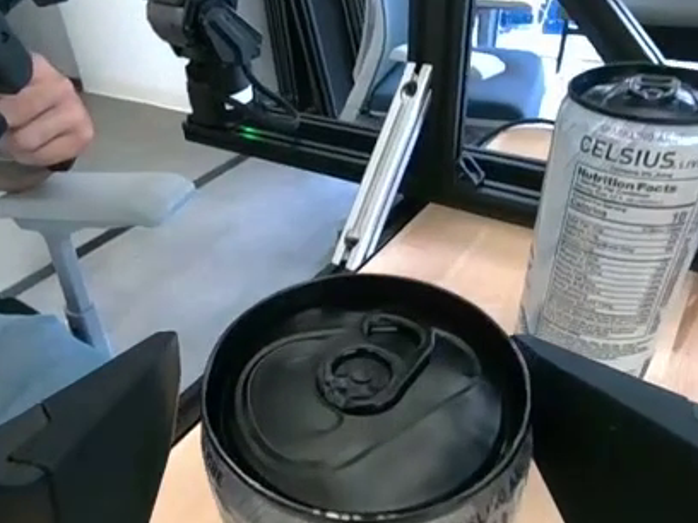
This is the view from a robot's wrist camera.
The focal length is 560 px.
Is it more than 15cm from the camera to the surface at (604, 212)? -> Yes
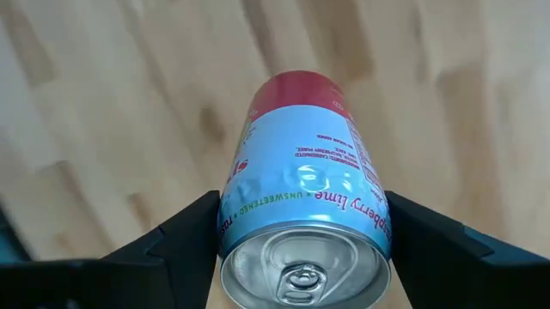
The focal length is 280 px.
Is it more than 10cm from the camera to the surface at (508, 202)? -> Yes
